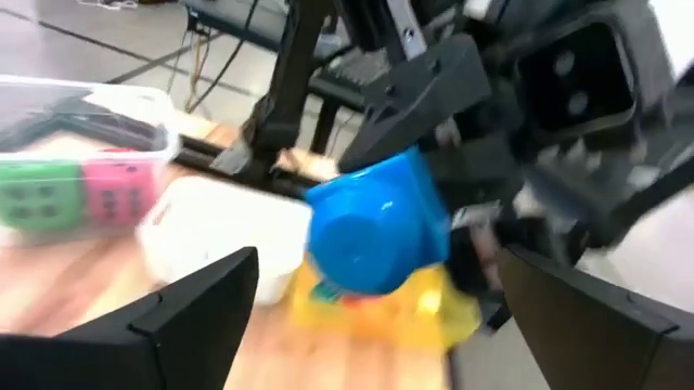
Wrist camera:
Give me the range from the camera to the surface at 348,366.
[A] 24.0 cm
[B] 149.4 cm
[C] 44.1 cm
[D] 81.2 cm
[C]
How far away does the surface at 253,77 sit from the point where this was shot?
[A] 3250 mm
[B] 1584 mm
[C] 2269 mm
[A]
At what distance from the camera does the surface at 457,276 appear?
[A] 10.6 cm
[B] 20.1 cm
[B]
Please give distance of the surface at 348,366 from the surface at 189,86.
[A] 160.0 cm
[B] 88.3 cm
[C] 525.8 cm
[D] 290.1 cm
[D]
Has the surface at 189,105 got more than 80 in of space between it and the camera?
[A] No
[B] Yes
[B]
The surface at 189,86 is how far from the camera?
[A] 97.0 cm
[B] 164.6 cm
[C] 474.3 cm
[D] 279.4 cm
[D]
